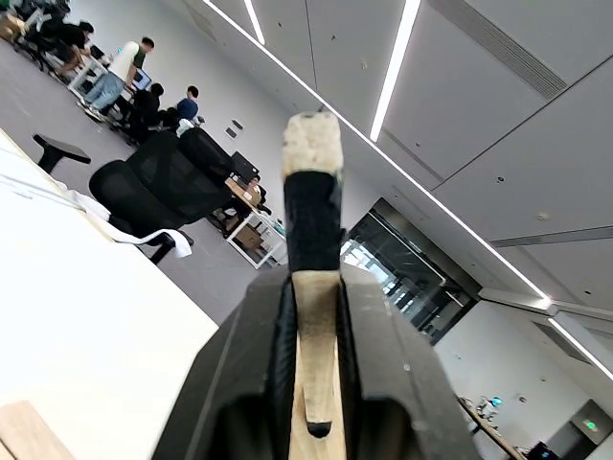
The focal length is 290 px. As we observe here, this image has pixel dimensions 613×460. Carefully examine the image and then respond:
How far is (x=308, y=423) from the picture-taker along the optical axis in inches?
4.22

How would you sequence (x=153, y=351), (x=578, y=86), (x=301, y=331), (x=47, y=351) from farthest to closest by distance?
(x=578, y=86) > (x=153, y=351) > (x=47, y=351) > (x=301, y=331)

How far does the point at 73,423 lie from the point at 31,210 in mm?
418

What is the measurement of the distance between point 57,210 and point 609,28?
2.279 metres

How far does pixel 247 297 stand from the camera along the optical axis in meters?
0.077

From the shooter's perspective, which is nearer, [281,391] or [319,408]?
[281,391]

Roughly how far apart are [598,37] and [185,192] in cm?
220.4

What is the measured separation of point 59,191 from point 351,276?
2.650 ft

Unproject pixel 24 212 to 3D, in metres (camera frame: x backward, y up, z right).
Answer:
(-0.497, 0.066, -0.498)

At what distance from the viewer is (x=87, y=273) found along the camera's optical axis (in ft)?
1.619

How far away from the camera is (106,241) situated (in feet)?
2.022

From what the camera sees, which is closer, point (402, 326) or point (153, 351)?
point (402, 326)

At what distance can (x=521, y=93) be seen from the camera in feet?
6.415

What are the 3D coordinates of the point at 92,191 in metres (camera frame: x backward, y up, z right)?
(-1.304, 0.265, -0.988)

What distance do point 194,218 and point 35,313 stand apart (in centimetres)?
120.4

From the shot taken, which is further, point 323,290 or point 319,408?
point 319,408

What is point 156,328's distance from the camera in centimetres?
51.2

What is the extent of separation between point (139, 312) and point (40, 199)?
30.9cm

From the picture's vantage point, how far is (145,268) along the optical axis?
0.642 m

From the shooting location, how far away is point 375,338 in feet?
0.192

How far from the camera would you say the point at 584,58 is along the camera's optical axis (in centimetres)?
150.4

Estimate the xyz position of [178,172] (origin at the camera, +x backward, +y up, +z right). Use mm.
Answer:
(-1495, 403, -690)

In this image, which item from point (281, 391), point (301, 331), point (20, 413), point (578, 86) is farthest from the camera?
point (578, 86)
